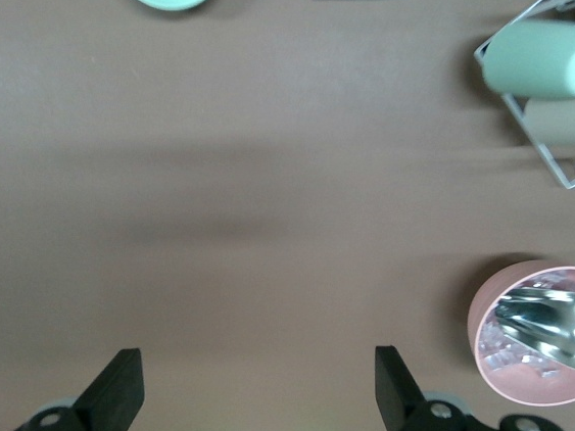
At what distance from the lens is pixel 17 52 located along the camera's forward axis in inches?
19.46

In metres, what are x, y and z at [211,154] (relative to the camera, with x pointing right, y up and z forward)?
(-0.101, 0.081, 0.527)

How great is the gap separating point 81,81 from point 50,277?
0.287m

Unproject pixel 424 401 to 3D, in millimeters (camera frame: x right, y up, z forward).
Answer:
(39, -53, 113)

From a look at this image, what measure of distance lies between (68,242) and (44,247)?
0.038m

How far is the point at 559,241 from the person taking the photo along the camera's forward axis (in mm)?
554

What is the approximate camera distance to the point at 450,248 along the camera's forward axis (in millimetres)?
559

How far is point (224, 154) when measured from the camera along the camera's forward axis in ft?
1.729

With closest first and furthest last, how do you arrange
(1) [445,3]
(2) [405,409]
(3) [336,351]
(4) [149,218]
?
(2) [405,409] < (1) [445,3] < (4) [149,218] < (3) [336,351]

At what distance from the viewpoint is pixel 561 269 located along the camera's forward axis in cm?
47.2

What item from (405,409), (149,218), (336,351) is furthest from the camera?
(336,351)

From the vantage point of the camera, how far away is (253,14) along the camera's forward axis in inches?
18.90

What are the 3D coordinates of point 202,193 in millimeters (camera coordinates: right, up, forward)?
(-116, 30, 542)

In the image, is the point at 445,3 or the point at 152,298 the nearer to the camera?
the point at 445,3

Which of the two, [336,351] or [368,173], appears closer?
[368,173]

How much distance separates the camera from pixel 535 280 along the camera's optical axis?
1.736 ft

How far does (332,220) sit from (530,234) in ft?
0.917

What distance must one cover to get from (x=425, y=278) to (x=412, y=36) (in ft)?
1.077

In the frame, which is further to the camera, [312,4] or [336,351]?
[336,351]

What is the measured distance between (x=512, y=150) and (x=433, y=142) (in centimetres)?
10.6

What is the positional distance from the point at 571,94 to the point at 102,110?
0.529 m

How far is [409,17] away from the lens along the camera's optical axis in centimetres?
47.9

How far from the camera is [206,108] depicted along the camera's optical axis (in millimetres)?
511
